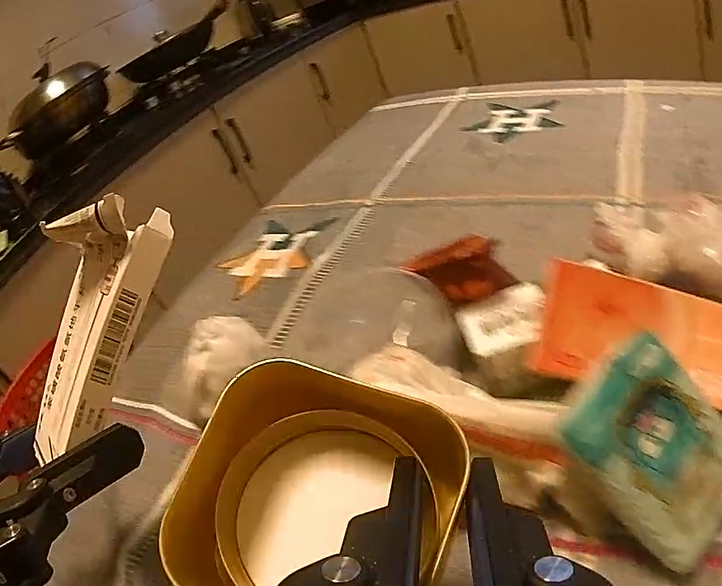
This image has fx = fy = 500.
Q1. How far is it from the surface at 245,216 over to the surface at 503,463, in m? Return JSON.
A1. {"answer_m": 1.181}

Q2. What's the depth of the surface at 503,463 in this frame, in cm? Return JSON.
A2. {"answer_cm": 17.0}

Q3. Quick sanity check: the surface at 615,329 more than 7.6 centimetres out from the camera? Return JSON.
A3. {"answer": true}

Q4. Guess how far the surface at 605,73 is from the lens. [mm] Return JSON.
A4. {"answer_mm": 1292}

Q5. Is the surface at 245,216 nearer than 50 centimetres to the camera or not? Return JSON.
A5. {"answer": false}

